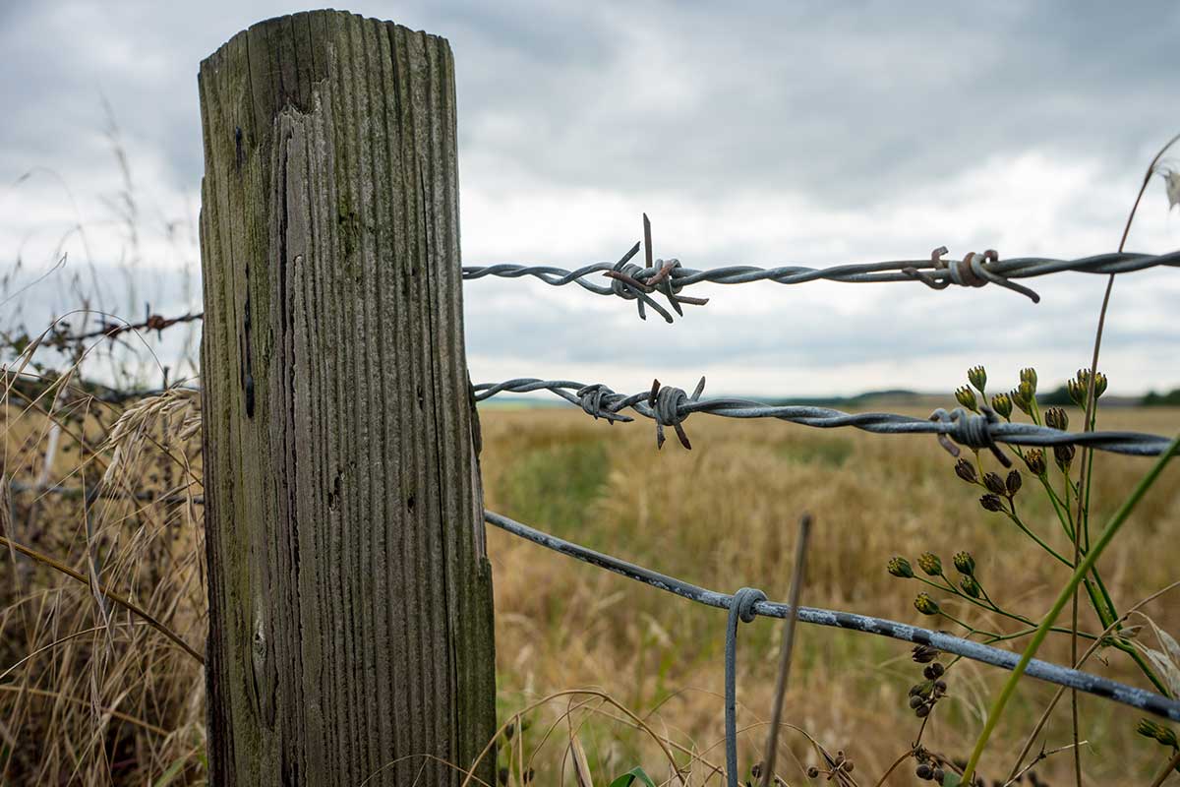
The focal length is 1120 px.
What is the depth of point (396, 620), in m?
0.348
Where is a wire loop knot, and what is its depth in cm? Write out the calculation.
Pixel: (968, 272)
Edges: (903, 268), (1039, 296)
Size in pixels = √((1039 − 903)² + (296 − 268)²) = 139 px
Physical size ≈ 4.0 cm
Distance from the camera = focal length × physical size / size in pixels = 1120 × 4.0 / 139 = 32.2 cm
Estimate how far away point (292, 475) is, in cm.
34.7
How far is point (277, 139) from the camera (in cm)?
34.4
